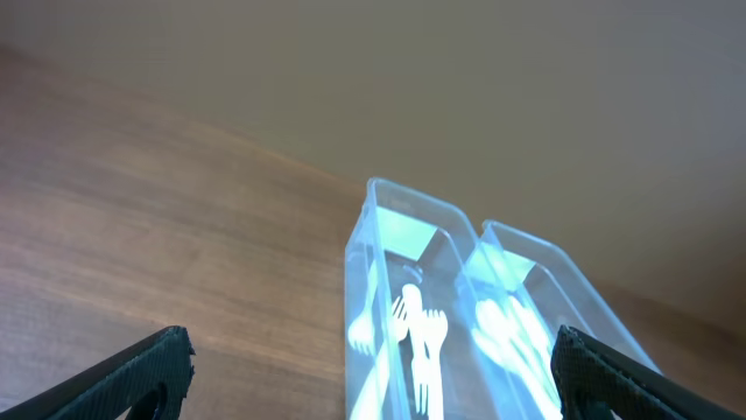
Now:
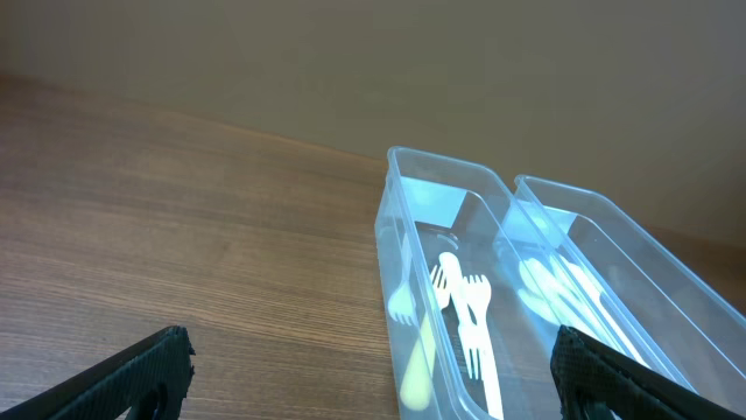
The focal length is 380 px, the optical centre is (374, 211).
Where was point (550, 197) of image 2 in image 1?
[512, 244]
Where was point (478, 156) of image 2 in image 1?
[451, 193]
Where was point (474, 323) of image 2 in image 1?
[428, 358]
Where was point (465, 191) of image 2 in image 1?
[435, 228]
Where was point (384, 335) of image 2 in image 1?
[340, 361]
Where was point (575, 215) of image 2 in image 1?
[533, 264]
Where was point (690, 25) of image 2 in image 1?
[652, 105]
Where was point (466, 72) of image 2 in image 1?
[451, 114]
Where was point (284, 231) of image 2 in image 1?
[256, 245]
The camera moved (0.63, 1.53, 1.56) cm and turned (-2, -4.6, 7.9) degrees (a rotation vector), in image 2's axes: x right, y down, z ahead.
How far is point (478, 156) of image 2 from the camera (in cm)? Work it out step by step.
In image 1: (451, 193)
Lens distortion: small
Without the rotation = (451, 193) rotated by (2, 4.6, -7.9) degrees = (479, 166)
Disparity in y = 166 - 156 = 10 px
Pixels from centre = 166 - 211 = -45 px
Depth = (focal length * move down - pixels from centre * move ahead) / disparity = (380 * 1.53 - (-45) * 1.56) / 10 = (581.4 - (-70.2)) / 10 = 651.6 / 10 = 65.2 cm
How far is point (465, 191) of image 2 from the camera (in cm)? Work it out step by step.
In image 1: (435, 228)
Lens distortion: small
Without the rotation = (435, 228) rotated by (2, 4.6, -7.9) degrees = (468, 204)
Disparity in y = 204 - 191 = 13 px
Pixels from centre = 204 - 211 = -7 px
Depth = (focal length * move down - pixels from centre * move ahead) / disparity = (380 * 1.53 - (-7) * 1.56) / 13 = (581.4 - (-10.92)) / 13 = 592.32 / 13 = 45.6 cm
